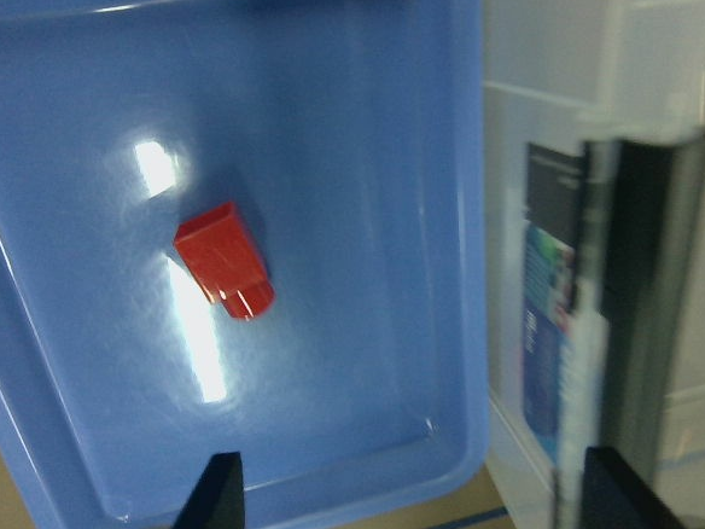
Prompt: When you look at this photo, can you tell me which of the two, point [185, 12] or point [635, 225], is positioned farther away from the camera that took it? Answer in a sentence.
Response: From the camera's viewpoint, the farther of point [185, 12] and point [635, 225] is point [185, 12].

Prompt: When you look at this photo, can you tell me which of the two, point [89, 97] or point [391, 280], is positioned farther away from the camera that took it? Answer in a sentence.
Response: From the camera's viewpoint, the farther of point [89, 97] and point [391, 280] is point [391, 280].

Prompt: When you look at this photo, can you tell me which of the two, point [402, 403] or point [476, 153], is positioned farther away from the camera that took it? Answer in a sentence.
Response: From the camera's viewpoint, the farther of point [402, 403] and point [476, 153] is point [402, 403].

